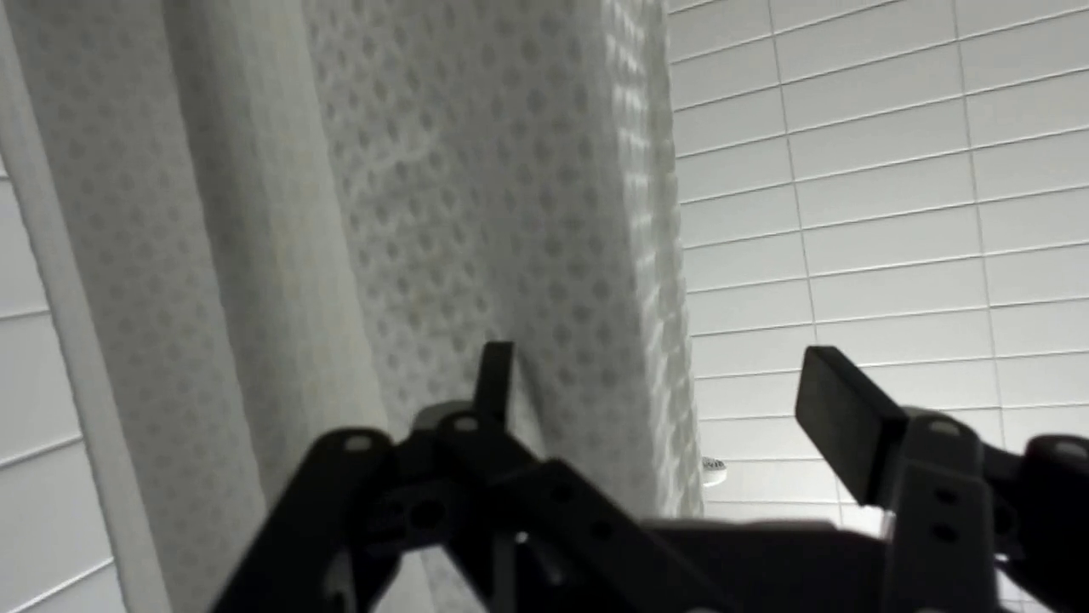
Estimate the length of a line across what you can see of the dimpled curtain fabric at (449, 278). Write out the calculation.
Physical size ≈ 16.3 cm
Opposite edges: (86, 307), (679, 260)
Size in pixels = sqrt((679 - 86)^2 + (307 - 260)^2) = 595 px
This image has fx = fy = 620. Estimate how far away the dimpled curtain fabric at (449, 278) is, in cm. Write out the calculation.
Distance from the camera = focal length * physical size / size in pixels = 620 * 16.3 / 595 = 17.0 cm
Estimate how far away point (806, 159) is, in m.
0.984
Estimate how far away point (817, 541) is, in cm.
9.1
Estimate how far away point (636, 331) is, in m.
0.141
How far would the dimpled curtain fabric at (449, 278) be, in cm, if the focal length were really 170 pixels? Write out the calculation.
Distance from the camera = focal length * physical size / size in pixels = 170 * 16.3 / 595 = 4.7 cm
